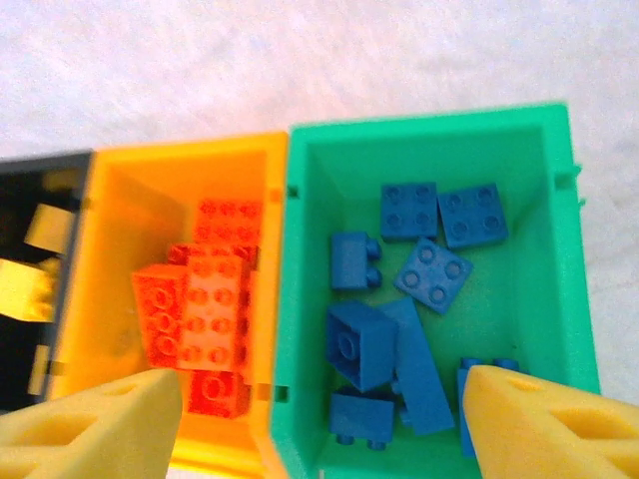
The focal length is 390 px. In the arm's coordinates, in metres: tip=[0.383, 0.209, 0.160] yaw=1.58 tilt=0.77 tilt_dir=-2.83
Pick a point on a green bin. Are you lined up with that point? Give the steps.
Green bin: at (430, 121)
Spot straight below the gripper: (377, 368)
Offset right in the picture ~ 0.033 m
Offset up in the picture ~ 0.106 m
Picture right, in the arm's axes = (cos(yaw), sin(yaw)) = (cos(1.58), sin(1.58)) = (-0.009, 1.000)
Picture up, in the arm's axes = (-sin(yaw), cos(yaw)) = (-1.000, -0.009)
Move = offset right * picture right + offset up * picture up = 0.033 * (-0.009, 1.000) + 0.106 * (-1.000, -0.009) = (-0.106, 0.032) m
Goal = tip + move = (0.383, 0.209) + (-0.106, 0.032) = (0.277, 0.241) m
Length of the move = sqrt((-0.106)**2 + 0.032**2) = 0.111 m
Lined up (within 0.02 m)? 0.111 >= 0.02, so no
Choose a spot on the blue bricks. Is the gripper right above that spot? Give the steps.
Blue bricks: at (361, 344)
Spot straight below the gripper: (377, 368)
Offset right in the picture ~ -0.006 m
Offset up in the picture ~ 0.011 m
Picture right, in the arm's axes = (cos(yaw), sin(yaw)) = (cos(1.58), sin(1.58)) = (-0.009, 1.000)
Picture up, in the arm's axes = (-sin(yaw), cos(yaw)) = (-1.000, -0.009)
Move = offset right * picture right + offset up * picture up = -0.006 * (-0.009, 1.000) + 0.011 * (-1.000, -0.009) = (-0.011, -0.006) m
Goal = tip + move = (0.383, 0.209) + (-0.011, -0.006) = (0.372, 0.203) m
Length of the move = sqrt((-0.011)**2 + (-0.006)**2) = 0.013 m
Lined up (within 0.02 m)? 0.013 < 0.02, so yes
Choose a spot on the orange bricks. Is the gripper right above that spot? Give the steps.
Orange bricks: at (205, 308)
Spot straight below the gripper: (377, 368)
Offset right in the picture ~ -0.096 m
Offset up in the picture ~ 0.032 m
Picture right, in the arm's axes = (cos(yaw), sin(yaw)) = (cos(1.58), sin(1.58)) = (-0.009, 1.000)
Picture up, in the arm's axes = (-sin(yaw), cos(yaw)) = (-1.000, -0.009)
Move = offset right * picture right + offset up * picture up = -0.096 * (-0.009, 1.000) + 0.032 * (-1.000, -0.009) = (-0.031, -0.096) m
Goal = tip + move = (0.383, 0.209) + (-0.031, -0.096) = (0.352, 0.113) m
Length of the move = sqrt((-0.031)**2 + (-0.096)**2) = 0.101 m
Lined up (within 0.02 m)? 0.101 >= 0.02, so no
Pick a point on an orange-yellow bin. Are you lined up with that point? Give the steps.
Orange-yellow bin: at (160, 180)
Spot straight below the gripper: (377, 368)
Offset right in the picture ~ -0.127 m
Offset up in the picture ~ 0.109 m
Picture right, in the arm's axes = (cos(yaw), sin(yaw)) = (cos(1.58), sin(1.58)) = (-0.009, 1.000)
Picture up, in the arm's axes = (-sin(yaw), cos(yaw)) = (-1.000, -0.009)
Move = offset right * picture right + offset up * picture up = -0.127 * (-0.009, 1.000) + 0.109 * (-1.000, -0.009) = (-0.108, -0.128) m
Goal = tip + move = (0.383, 0.209) + (-0.108, -0.128) = (0.275, 0.081) m
Length of the move = sqrt((-0.108)**2 + (-0.128)**2) = 0.167 m
Lined up (within 0.02 m)? 0.167 >= 0.02, so no
